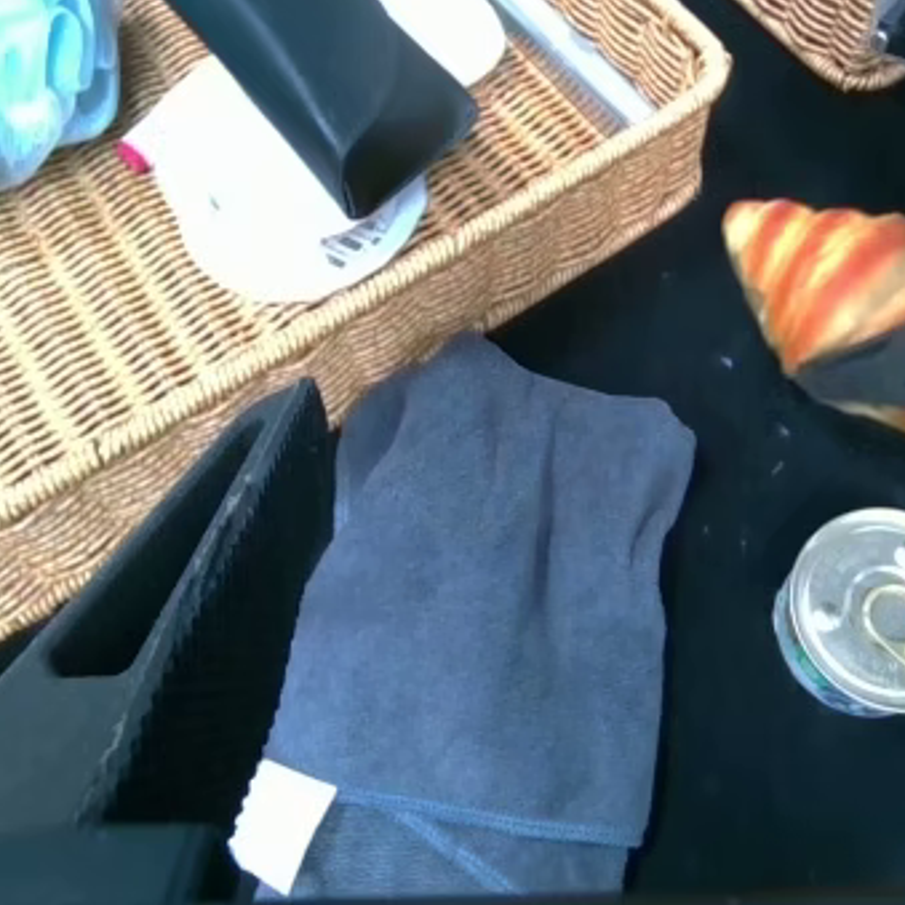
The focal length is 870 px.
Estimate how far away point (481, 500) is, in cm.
30.3
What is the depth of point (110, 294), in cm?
35.7
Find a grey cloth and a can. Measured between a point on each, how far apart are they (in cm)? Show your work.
Grey cloth: pixel (471, 698), depth ≈ 28.0 cm
Can: pixel (887, 610), depth ≈ 28.0 cm
Offset in the image plane ≈ 13.8 cm
Depth offset = 28.0 − 28.0 = 0.0 cm
Straight-line distance = √(offset in the image plane² + depth offset²) = √(13.8² + 0.0²) = 13.8 cm
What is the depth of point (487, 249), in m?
0.316
